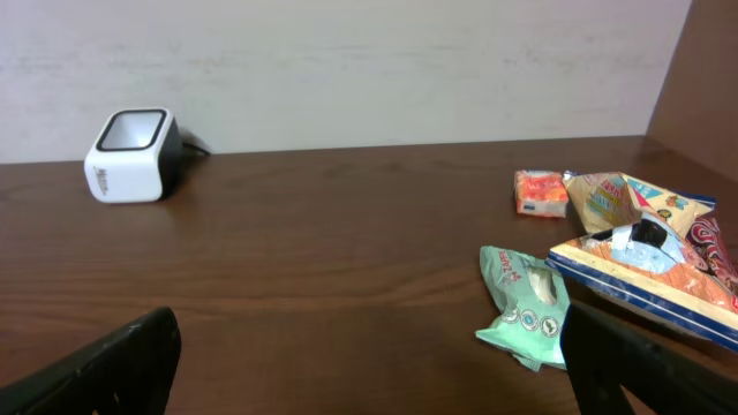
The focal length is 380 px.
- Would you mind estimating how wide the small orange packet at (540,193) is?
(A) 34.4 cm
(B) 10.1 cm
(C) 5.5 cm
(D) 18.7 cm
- C
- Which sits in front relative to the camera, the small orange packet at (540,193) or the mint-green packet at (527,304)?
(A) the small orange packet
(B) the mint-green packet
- B
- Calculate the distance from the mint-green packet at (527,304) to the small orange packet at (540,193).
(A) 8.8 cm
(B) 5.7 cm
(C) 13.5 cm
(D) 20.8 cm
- D
